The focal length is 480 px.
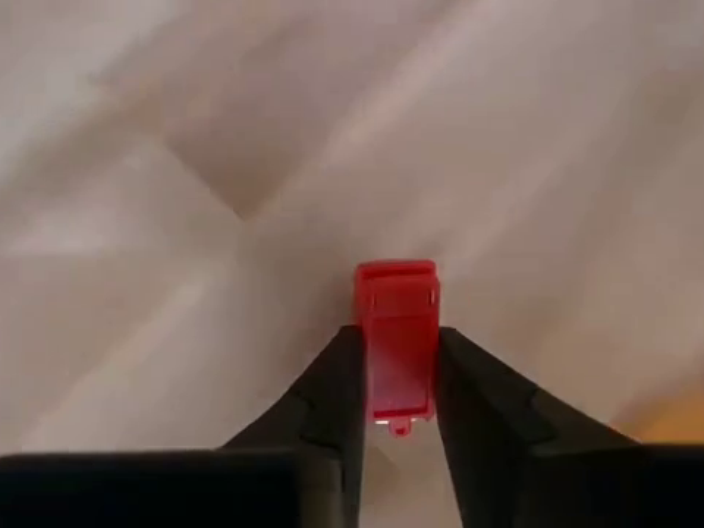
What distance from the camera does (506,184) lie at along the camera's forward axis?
0.14 metres

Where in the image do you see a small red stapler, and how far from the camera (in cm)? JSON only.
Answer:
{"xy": [393, 299], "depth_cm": 10.2}

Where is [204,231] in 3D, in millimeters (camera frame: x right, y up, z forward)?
(-36, 8, 117)

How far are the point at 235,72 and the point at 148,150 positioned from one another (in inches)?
1.09

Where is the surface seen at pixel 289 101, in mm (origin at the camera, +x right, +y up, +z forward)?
(-16, 41, 119)

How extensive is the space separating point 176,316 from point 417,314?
59mm

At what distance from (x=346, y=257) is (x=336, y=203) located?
0.01m

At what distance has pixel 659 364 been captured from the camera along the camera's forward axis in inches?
6.59

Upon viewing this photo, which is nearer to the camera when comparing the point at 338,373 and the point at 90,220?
the point at 338,373

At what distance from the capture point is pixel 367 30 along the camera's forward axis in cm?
12.2

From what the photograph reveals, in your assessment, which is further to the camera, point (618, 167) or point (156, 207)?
point (618, 167)

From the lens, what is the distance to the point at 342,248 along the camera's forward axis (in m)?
0.13

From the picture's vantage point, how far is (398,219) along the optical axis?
132 millimetres

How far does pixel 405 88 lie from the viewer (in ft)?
0.42

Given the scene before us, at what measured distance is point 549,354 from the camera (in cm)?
15.3

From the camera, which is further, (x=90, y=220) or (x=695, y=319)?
(x=695, y=319)

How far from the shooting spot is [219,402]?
124 mm

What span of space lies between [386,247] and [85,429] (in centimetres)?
8.8
